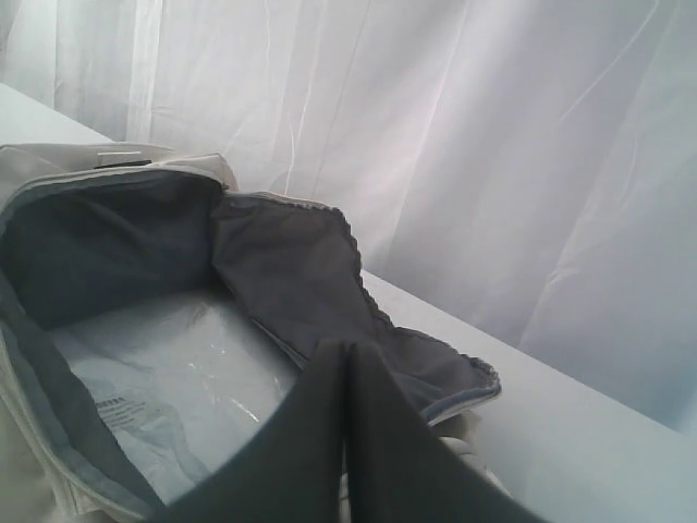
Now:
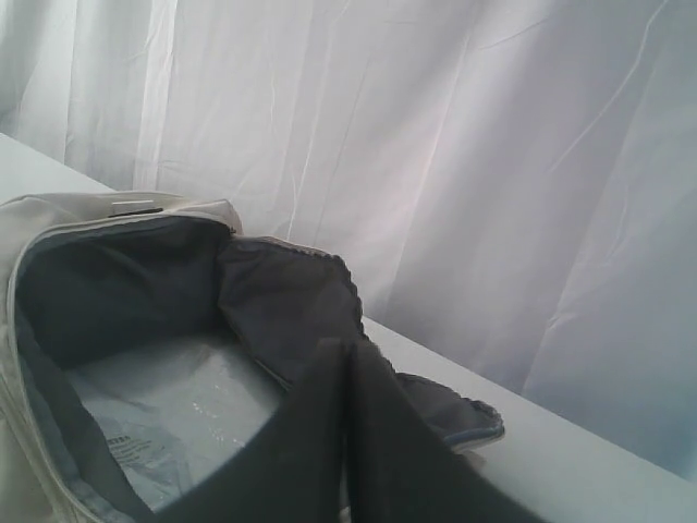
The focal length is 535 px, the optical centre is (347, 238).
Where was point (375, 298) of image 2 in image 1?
[374, 250]
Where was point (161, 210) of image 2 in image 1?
[149, 163]
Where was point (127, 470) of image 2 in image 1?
[121, 433]
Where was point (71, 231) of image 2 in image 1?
[55, 187]
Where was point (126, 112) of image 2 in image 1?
[116, 55]
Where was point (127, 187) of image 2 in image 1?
[120, 135]
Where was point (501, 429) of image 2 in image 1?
[498, 388]
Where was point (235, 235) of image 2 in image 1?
[228, 192]
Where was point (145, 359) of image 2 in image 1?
[139, 317]
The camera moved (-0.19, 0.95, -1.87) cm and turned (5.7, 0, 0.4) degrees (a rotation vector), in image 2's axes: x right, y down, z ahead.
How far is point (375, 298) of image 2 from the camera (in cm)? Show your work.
In image 1: (374, 250)
Lens distortion: small
With the camera's turn undone = (374, 250) rotated by (-5.7, 0, -0.4) degrees = (374, 303)
Parallax in y = 303 − 298 = 5 px, too small to triangulate
Depth by eye ≈ 90.4 cm
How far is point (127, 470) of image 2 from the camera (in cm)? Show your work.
In image 1: (121, 433)
Lens distortion: small
With the camera's turn undone = (121, 433) rotated by (-5.7, 0, -0.4) degrees = (113, 497)
Parallax in y = 497 − 470 = 27 px
Pixels from centre = 497 − 238 = 259 px
Depth = (focal length × move down − pixels from centre × move ahead) ÷ parallax = (535 × 0.95 − 259 × (-1.87)) ÷ 27 = (508.25 − (-484.33)) ÷ 27 = 992.58 ÷ 27 = 36.8 cm
